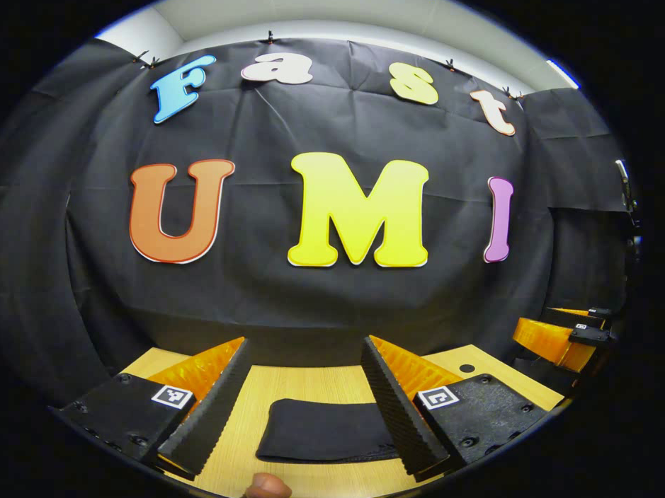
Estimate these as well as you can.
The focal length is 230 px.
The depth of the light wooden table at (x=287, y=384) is 0.472 meters.
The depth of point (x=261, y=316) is 0.463 meters.
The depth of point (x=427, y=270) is 0.518 meters.
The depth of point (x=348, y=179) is 0.451 meters.
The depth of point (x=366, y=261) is 0.483 meters.
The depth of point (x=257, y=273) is 0.444 meters.
